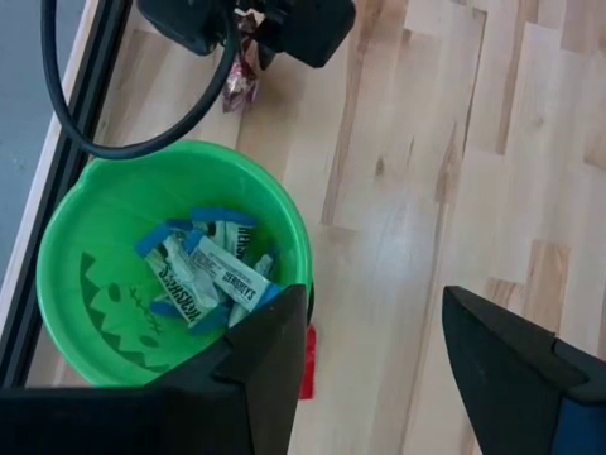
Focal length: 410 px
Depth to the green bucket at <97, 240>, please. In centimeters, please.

30.2 cm

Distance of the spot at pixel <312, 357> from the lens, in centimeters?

38.6 cm

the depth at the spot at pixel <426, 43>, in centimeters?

42.2 cm

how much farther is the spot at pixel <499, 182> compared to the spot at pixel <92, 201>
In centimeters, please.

12.9 cm

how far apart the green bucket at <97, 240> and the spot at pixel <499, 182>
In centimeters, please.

36.8 cm

